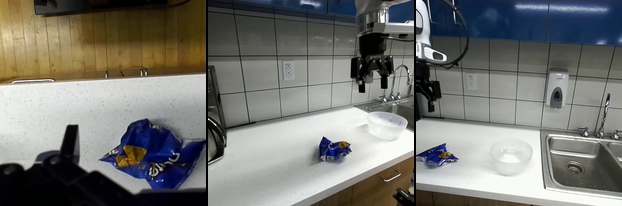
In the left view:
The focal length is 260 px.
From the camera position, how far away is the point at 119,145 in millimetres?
453

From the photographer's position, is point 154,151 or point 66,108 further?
point 66,108

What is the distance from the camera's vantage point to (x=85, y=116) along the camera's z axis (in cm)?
47.2

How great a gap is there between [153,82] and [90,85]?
0.111 metres

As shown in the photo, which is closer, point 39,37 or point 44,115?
point 44,115

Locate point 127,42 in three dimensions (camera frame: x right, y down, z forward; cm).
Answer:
(12.3, -30.3, 130.7)

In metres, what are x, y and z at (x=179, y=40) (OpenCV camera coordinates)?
(0.376, -0.308, 1.291)

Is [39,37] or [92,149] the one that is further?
[39,37]

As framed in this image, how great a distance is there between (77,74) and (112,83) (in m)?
0.863

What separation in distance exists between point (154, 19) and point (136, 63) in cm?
22.3

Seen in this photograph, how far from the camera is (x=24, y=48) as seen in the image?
1.322 m

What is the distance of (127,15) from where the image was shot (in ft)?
4.218

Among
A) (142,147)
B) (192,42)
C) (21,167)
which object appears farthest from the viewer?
(192,42)

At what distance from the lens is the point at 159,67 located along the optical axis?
1.320 m

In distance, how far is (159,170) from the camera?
436mm

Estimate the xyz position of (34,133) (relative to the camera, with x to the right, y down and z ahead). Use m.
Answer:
(-0.128, 0.057, 0.480)

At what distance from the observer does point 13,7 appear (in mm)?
1293

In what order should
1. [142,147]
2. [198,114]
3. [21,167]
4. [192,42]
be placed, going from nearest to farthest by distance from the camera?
[21,167], [142,147], [198,114], [192,42]

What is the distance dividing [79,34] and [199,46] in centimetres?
59.6

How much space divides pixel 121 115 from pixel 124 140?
0.052 metres

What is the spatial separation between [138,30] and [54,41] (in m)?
0.423

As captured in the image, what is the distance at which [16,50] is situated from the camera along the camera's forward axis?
132.4 cm

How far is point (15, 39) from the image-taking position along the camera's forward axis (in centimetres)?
131.6
